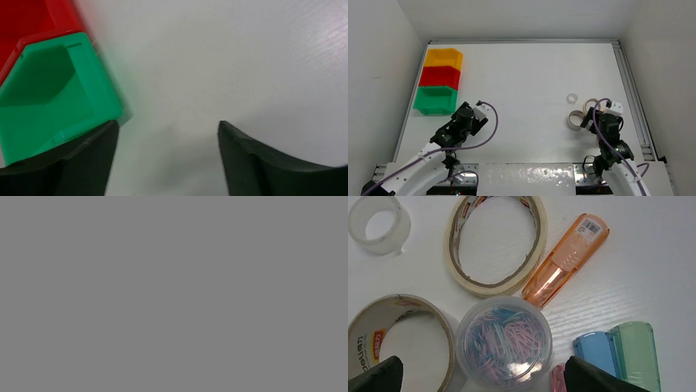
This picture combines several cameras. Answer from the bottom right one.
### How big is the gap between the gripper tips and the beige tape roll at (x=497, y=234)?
The Euclidean distance from the gripper fingertips to the beige tape roll at (x=497, y=234) is 126 mm.

